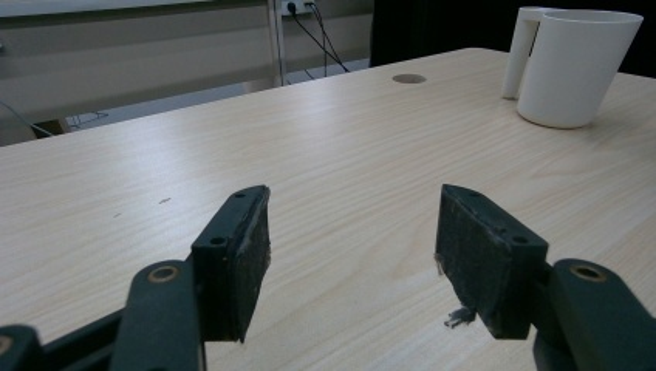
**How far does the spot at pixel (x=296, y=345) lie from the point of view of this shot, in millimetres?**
152 mm

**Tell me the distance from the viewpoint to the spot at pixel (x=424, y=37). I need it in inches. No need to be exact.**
51 in

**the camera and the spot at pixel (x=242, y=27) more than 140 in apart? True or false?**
false

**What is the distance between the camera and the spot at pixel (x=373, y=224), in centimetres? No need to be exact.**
22 cm

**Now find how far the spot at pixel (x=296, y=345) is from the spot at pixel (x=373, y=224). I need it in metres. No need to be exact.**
0.09 m

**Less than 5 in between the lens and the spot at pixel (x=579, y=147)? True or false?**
false

